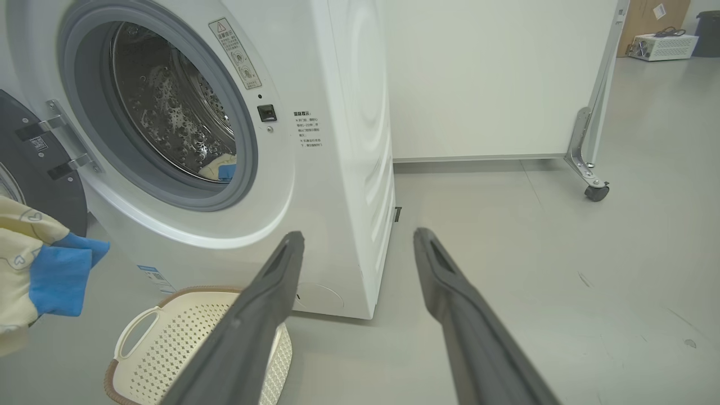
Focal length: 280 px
1. How much larger is the depth of the spot at column 647, row 176 than that of the spot at column 349, row 374? In cm, please.
34.8
2. Checking: how far is the spot at column 116, row 255 from my camera right now? In cm, please.
91.3
3. hey which is further back, the spot at column 568, row 342 or the spot at column 486, row 85
spot at column 486, row 85
4. How far apart, point to point, are the spot at column 647, row 176 and the spot at column 486, row 85? In cm, please.
61.5
5. How far does the spot at column 341, row 180 lie from the point of view of this shot? In cm, please.
38.1
6. Give the depth of the spot at column 650, row 126 relative to the camera. In cm, please.
110.7
